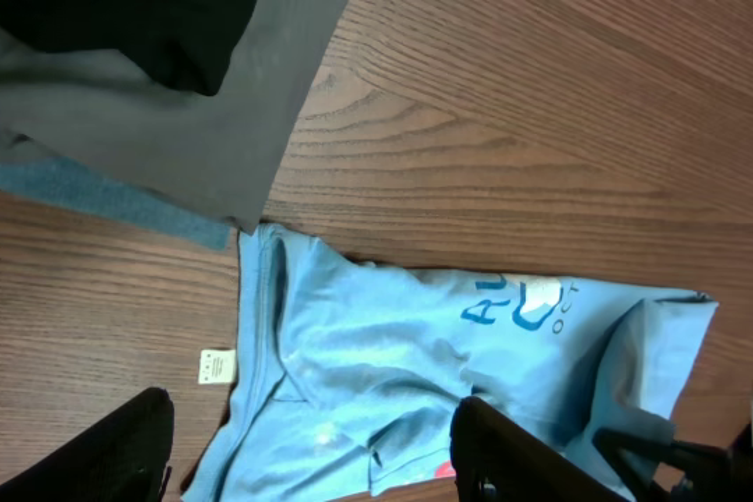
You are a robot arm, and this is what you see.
Please state the horizontal and vertical adjustment that aligns the gripper's axis with the gray garment at column 191, row 145. (Unit: cm) A rough figure will do. Answer in a sentence.
The offset is 5 cm left and 3 cm up.
Relative to the gripper, how far over to the left or right is the black garment at column 176, row 35, in cm? A rough figure will do. Tell me briefly.
Around 4 cm left.
What's the remaining forward stroke to the gray garment at column 191, row 145, in cm? A rough figure will do. Tell me briefly.
Approx. 12 cm.
How far away from the viewer does the black garment at column 176, row 35 sit, in cm? A rough figure will do. Tell me briefly.
About 15 cm from the camera.
Does pointing the jaws straight at the black garment at column 176, row 35 require an upward or a downward shift in the gripper camera image? Answer in a sentence.
That's a move up.
